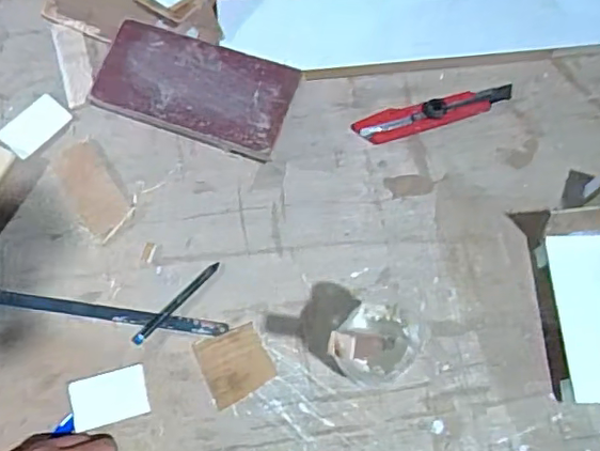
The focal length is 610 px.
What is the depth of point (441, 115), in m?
0.601
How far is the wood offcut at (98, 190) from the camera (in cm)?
58.4
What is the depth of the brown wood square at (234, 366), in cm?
53.2
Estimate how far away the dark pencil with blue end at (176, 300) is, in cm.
55.0
